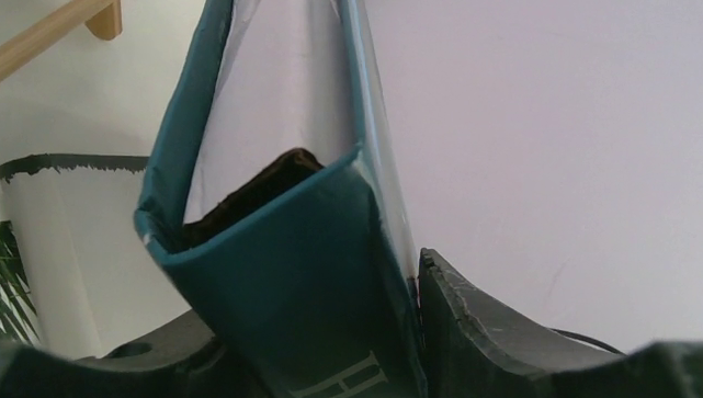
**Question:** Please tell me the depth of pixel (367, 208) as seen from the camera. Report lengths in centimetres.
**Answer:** about 7 cm

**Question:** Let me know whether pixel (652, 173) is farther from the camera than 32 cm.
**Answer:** yes

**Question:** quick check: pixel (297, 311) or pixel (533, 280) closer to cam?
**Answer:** pixel (297, 311)

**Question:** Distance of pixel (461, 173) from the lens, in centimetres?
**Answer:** about 81 cm

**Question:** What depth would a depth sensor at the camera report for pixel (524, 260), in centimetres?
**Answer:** about 76 cm

